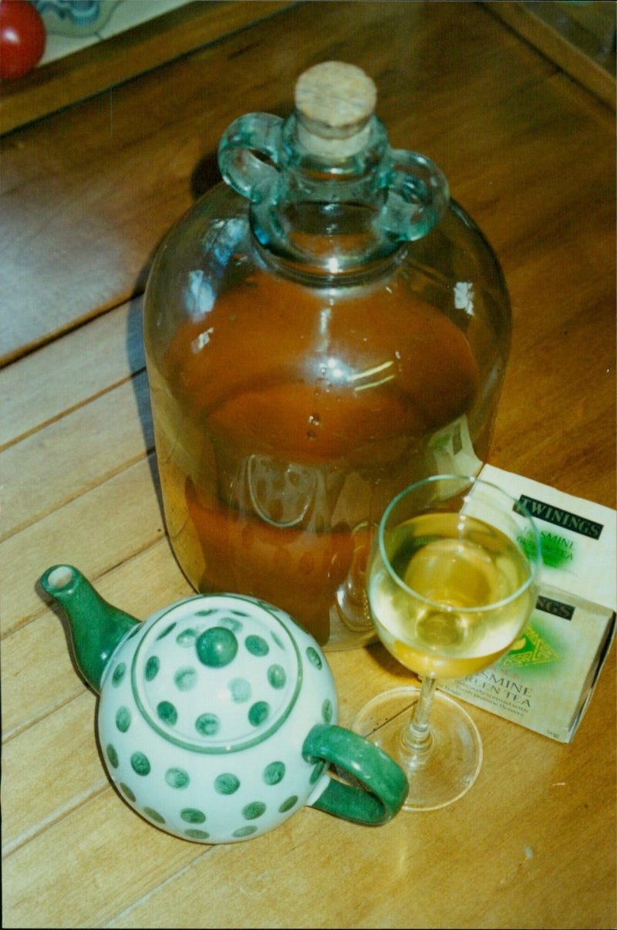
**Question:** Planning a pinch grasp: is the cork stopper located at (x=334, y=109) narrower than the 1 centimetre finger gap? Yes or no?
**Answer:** no

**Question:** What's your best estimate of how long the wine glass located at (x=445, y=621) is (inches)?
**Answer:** 6.0 inches

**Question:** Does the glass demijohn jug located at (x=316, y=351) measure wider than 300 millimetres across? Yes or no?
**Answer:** no

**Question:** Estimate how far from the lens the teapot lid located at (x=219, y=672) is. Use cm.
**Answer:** 69.1 centimetres

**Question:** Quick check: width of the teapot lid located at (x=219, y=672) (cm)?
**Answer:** 8.0 centimetres

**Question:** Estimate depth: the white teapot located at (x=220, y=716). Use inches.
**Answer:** 27.1 inches

